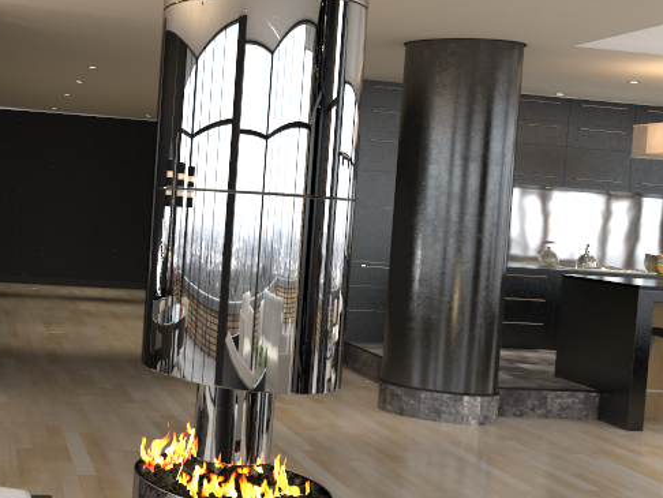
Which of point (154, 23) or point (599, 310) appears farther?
point (599, 310)

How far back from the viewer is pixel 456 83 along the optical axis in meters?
8.69

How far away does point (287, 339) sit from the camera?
11.8 ft

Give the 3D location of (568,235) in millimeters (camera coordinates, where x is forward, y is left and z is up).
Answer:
(13015, -2481, 141)

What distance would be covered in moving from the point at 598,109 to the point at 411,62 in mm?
3913

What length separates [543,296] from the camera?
12.2 m

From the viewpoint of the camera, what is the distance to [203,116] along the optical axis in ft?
12.1

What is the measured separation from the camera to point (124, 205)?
62.7 ft

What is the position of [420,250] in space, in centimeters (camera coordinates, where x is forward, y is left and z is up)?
(880, -64, -1)

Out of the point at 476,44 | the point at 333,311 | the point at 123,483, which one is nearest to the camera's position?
the point at 333,311

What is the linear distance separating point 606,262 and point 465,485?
6897 millimetres

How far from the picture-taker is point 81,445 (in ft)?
22.5

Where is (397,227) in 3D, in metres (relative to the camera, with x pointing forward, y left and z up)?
(8.99, -0.48, 0.16)

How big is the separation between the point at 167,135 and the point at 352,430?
15.0 ft

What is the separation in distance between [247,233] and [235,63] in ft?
1.68

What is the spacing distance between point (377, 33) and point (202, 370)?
5.39 m

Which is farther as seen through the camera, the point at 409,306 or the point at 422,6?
the point at 409,306

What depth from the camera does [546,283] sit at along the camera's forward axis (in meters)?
12.2

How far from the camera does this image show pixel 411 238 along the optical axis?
8864mm

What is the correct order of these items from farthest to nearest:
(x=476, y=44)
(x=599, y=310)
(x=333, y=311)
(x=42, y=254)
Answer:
(x=42, y=254) → (x=599, y=310) → (x=476, y=44) → (x=333, y=311)

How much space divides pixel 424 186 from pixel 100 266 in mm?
11180

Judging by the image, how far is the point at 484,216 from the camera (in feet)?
28.5

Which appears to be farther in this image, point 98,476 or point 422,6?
point 422,6
